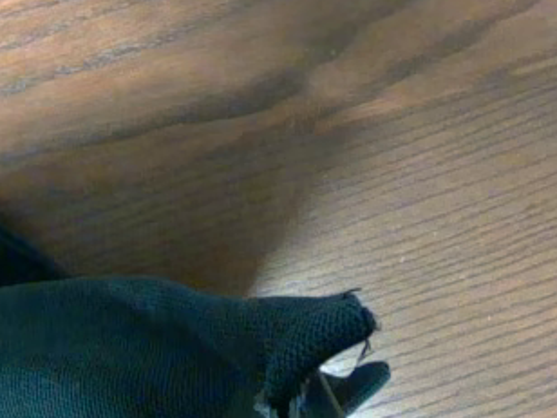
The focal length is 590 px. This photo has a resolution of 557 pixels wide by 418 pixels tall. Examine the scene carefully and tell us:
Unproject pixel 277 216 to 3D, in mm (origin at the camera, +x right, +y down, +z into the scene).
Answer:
(0, 3, 224)

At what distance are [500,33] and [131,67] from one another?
14.0 cm

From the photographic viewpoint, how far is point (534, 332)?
224 millimetres

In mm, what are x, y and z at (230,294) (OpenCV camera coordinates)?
(-18, 33, 226)

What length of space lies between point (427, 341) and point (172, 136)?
0.125 m

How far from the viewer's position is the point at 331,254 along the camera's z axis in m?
0.225

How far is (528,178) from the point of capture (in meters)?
0.221

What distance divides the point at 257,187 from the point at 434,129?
0.231 feet

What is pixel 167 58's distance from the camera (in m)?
0.222

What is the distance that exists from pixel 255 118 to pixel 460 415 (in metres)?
0.138

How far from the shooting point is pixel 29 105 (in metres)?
0.224

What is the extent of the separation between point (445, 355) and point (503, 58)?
11.5 centimetres

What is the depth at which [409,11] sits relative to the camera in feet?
0.717

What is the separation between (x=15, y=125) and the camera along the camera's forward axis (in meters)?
0.225

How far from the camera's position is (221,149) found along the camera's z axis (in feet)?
0.733

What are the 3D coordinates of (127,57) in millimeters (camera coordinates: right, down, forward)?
(-57, -58, 222)

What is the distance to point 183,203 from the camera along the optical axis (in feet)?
0.738

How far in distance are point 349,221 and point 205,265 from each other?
2.27 inches
